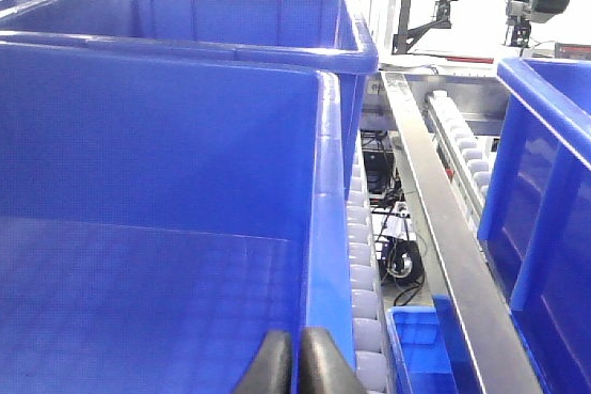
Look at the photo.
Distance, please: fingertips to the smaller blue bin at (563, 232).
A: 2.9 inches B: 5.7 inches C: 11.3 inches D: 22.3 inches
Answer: C
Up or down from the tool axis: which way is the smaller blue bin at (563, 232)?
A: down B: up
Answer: A
